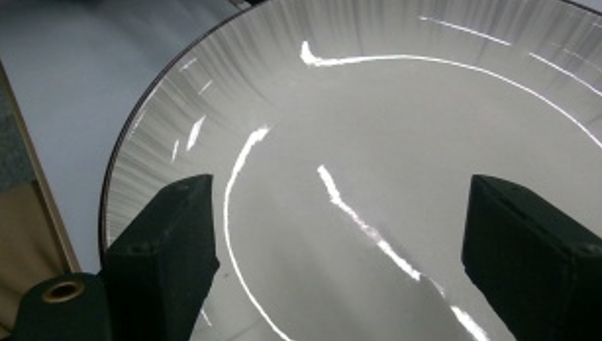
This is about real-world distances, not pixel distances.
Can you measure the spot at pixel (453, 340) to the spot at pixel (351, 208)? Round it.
2 in
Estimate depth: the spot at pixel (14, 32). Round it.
Approximately 9 in.
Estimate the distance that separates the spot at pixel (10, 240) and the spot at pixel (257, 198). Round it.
~6 in
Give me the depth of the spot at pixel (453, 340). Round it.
I'd estimate 5 in.
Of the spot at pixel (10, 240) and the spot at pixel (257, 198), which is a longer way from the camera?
The spot at pixel (10, 240) is the farther one.
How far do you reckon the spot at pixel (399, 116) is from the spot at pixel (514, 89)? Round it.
Around 2 in, point to point.
